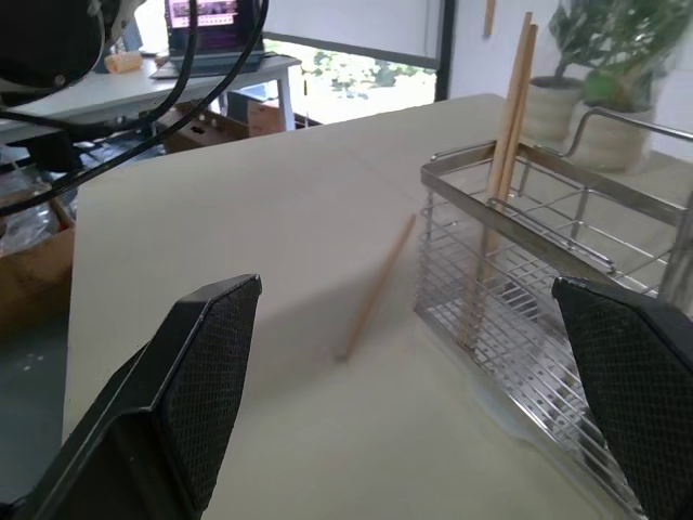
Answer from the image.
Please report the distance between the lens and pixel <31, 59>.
194 millimetres
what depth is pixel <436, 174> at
284 millimetres
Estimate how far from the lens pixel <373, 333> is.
344 millimetres
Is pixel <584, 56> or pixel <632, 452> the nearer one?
Pixel <632, 452>
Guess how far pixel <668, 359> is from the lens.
65 millimetres
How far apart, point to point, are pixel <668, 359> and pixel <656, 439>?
13 millimetres
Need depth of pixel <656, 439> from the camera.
67 millimetres
